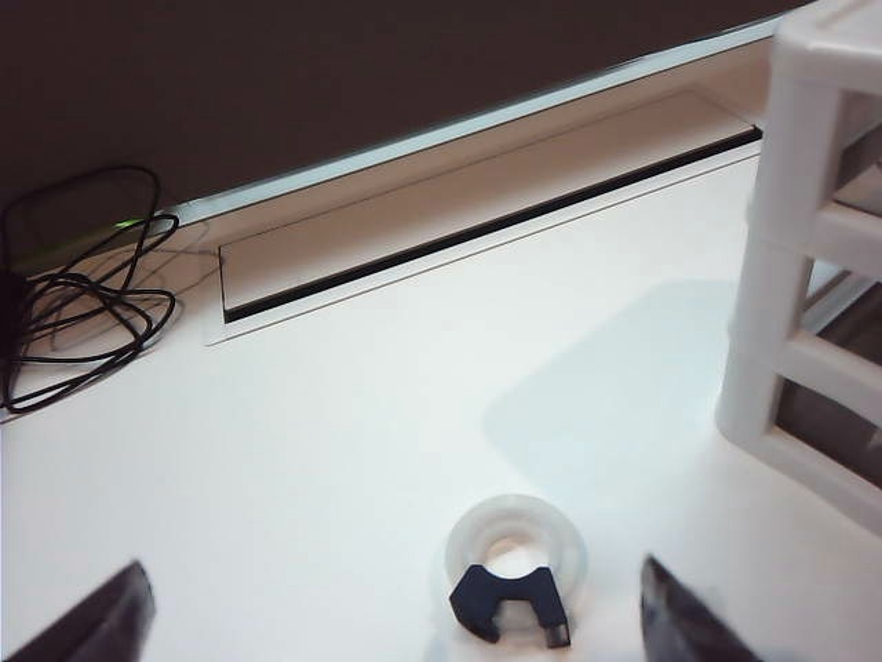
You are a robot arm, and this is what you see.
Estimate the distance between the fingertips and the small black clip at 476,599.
128mm
